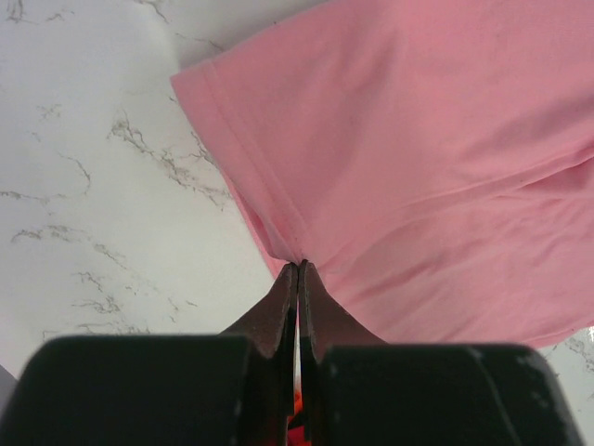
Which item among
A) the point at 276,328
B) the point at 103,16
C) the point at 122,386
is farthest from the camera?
the point at 103,16

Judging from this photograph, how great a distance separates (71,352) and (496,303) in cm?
31.0

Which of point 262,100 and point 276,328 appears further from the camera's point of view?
point 262,100

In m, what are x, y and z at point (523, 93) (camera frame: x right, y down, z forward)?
(0.132, -0.078, 0.215)

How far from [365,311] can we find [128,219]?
183 millimetres

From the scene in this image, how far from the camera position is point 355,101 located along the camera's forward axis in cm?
21.3

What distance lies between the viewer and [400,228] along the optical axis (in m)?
0.252

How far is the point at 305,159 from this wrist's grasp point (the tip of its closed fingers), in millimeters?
97

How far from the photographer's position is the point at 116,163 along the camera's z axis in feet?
0.729

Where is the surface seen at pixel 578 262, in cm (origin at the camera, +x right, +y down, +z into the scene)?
(20.8, 2.9, 27.1)

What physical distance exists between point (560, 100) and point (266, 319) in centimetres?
22.9

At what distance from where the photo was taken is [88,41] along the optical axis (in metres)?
0.193

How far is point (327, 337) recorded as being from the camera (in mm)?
77

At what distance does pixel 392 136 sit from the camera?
22.3 centimetres

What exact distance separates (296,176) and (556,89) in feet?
0.535

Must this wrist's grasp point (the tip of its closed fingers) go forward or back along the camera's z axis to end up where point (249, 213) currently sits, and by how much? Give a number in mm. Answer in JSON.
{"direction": "forward", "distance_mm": 92}

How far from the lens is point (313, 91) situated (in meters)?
0.209

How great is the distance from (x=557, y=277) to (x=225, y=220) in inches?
9.95

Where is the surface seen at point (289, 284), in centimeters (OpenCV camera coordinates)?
(-0.4, 1.9, 11.6)

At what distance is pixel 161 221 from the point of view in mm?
240

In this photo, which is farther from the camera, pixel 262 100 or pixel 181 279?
pixel 181 279

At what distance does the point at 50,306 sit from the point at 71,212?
82 mm

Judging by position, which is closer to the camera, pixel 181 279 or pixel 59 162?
pixel 59 162

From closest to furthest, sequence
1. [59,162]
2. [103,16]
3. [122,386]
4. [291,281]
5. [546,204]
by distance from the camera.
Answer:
[122,386], [291,281], [103,16], [59,162], [546,204]

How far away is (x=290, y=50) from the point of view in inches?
7.84

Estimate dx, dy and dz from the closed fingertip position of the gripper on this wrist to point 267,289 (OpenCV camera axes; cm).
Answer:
(-2.4, 2.9, 11.9)

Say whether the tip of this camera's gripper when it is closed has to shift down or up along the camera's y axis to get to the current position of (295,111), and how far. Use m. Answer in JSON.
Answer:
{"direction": "up", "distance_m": 0.085}
